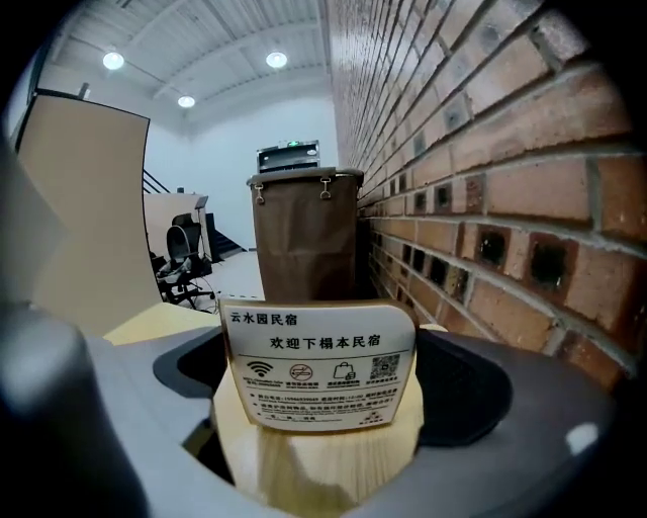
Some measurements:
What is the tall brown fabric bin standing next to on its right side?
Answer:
A brick wall
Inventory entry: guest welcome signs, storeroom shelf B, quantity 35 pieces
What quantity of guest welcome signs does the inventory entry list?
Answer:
The entry lists 35 pieces.
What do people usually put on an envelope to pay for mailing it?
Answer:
A postage stamp
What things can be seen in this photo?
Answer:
There is a white sign with Chinese text, a brown bin with metal clips, a brick wall, a black office chair, a beige panel and round ceiling lights.
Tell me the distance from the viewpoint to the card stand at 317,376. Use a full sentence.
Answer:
The picture puts the card stand at 317,376 at a depth of 0.078 m.
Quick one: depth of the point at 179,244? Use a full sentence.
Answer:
The point at 179,244 lies at roughly 1.510 m from the camera.
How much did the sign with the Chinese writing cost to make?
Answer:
The photo can't show that.
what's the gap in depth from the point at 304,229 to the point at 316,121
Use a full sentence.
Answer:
The camera's distance to the point at 316,121 is greater than its distance to the point at 304,229 by 3.156 m.
